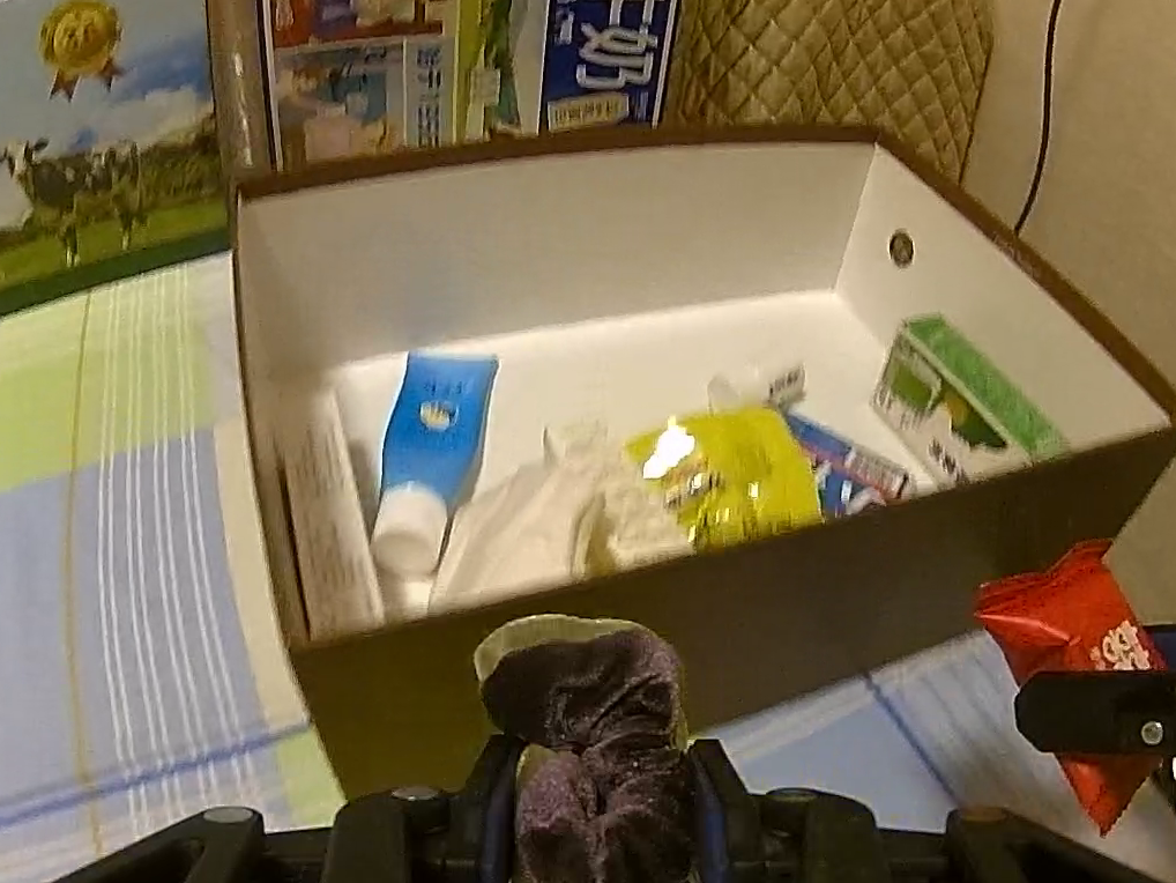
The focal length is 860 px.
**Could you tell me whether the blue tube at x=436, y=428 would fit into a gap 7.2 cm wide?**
Yes.

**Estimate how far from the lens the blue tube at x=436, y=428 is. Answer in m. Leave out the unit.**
0.383

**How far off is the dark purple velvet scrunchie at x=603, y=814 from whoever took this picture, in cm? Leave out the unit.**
13.0

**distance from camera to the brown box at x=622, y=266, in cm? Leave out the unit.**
43.6

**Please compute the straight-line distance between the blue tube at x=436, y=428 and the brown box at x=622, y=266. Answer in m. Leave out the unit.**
0.137

